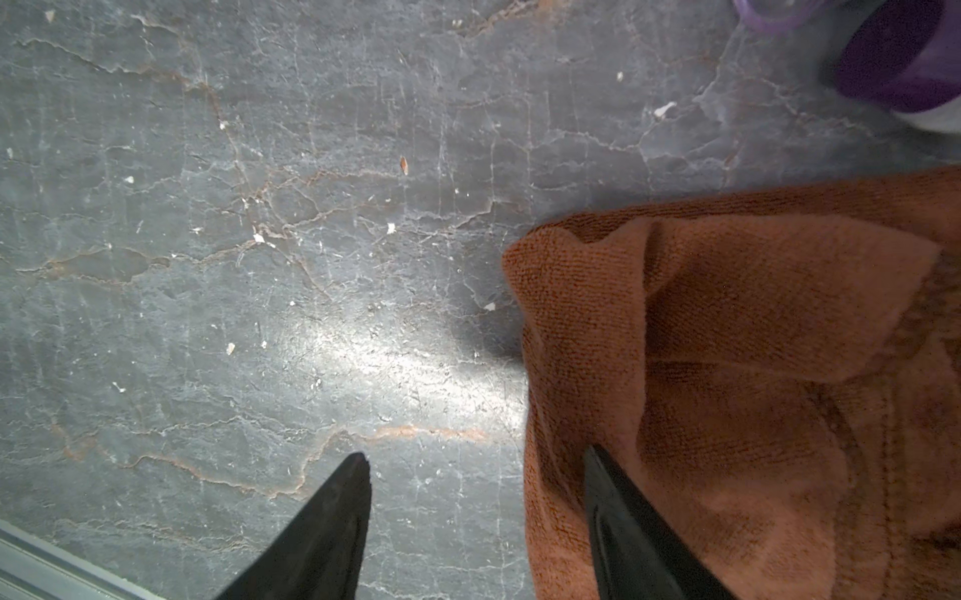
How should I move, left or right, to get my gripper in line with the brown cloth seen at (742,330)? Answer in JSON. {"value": "right"}
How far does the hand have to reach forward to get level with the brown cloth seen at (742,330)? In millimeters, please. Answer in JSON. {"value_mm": 17}
